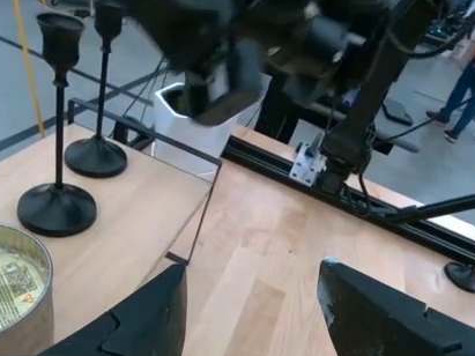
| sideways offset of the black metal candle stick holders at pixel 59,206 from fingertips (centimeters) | left 15.0 |
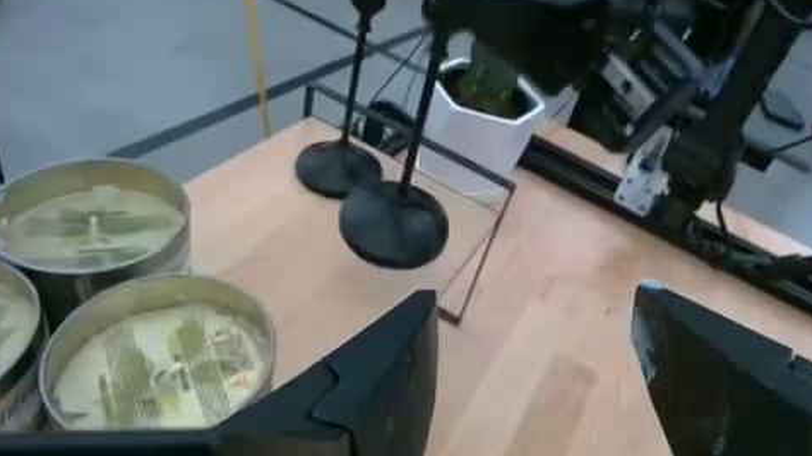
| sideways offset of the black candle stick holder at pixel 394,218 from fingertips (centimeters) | left 6.4 |
